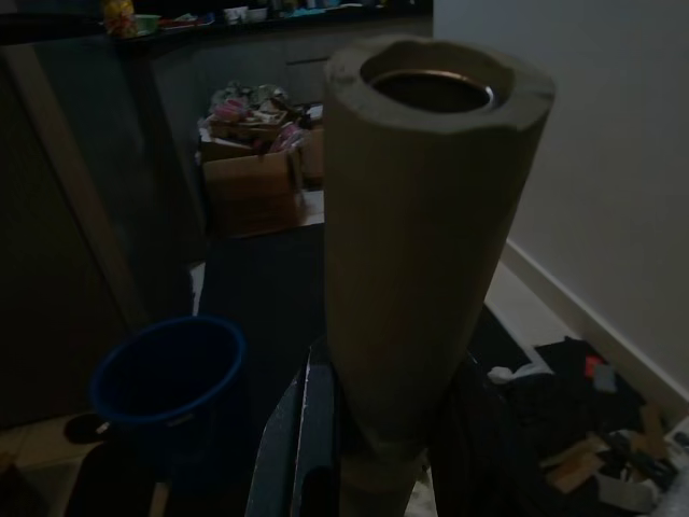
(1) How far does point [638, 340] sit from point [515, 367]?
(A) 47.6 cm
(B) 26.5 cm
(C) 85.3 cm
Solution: B
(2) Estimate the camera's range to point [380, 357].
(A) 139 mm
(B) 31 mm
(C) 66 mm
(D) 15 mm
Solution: C
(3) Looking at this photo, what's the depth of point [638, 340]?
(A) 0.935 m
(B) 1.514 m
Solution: A
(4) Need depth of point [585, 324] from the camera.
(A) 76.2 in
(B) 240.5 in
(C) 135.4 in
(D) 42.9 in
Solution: D
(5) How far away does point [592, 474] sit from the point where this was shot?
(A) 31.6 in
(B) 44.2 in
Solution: A
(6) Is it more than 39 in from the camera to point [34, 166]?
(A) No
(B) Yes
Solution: A
